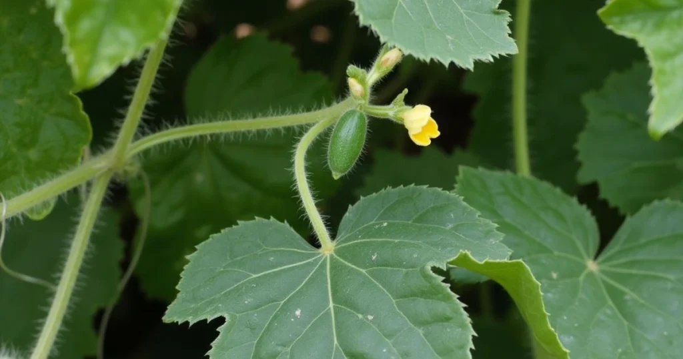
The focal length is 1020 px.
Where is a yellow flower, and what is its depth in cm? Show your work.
Pixel: (421, 125)
Opposite edges: (413, 107), (429, 143)
Apparent span = √((429 − 413)² + (143 − 107)²) = 39 px
Real span ≈ 1.5 cm
Distance from the camera = focal length × real span / apparent span = 1020 × 1.5 / 39 = 39.2 cm
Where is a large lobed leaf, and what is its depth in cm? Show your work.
Pixel: (342, 282)
Opposite edges: (170, 307), (509, 252)
Apparent span = √((509 − 170)² + (307 − 252)²) = 343 px
Real span ≈ 12.9 cm
Distance from the camera = focal length × real span / apparent span = 1020 × 12.9 / 343 = 38.4 cm
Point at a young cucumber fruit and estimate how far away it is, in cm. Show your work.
Pixel: (346, 142)
Opposite edges: (335, 178), (357, 110)
Apparent span = √((357 − 335)² + (178 − 110)²) = 71 px
Real span ≈ 2.7 cm
Distance from the camera = focal length × real span / apparent span = 1020 × 2.7 / 71 = 38.8 cm
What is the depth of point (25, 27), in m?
0.419
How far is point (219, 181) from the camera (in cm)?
54.5
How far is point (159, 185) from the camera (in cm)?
54.1
